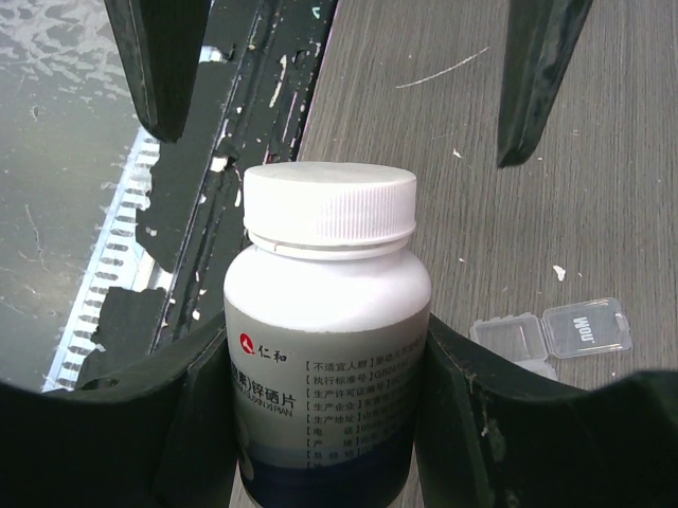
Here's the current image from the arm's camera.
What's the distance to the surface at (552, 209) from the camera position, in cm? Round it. Roughly 28 cm.
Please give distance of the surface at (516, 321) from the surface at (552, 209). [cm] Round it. It comes to 9 cm.
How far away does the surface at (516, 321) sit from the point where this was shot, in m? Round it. The surface at (516, 321) sits about 0.24 m away.
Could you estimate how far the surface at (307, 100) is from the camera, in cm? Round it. 32 cm from the camera.
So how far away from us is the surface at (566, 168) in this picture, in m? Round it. Depth: 0.29 m.
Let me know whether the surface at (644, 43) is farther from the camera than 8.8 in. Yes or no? Yes.
